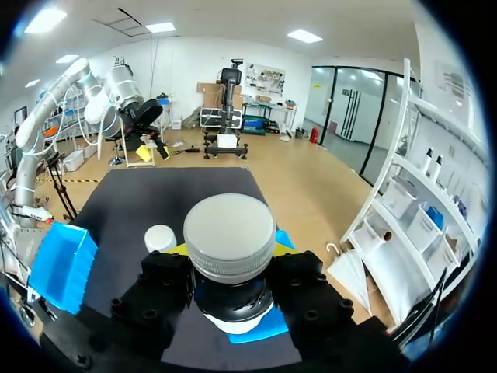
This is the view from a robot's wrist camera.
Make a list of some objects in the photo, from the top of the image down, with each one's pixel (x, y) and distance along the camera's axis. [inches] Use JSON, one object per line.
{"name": "cardboard box", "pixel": [202, 87], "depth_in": 133.4}
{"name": "cardboard box", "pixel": [260, 99], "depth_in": 156.2}
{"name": "cardboard box", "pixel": [211, 99], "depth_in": 138.6}
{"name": "red fire extinguisher", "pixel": [314, 133], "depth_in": 152.6}
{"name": "white plastic basket", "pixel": [366, 237], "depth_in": 40.6}
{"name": "white bottle cap", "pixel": [230, 238], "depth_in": 2.9}
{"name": "white bottle cap", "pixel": [160, 238], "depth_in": 6.8}
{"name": "white umbrella", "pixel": [348, 269], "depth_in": 39.1}

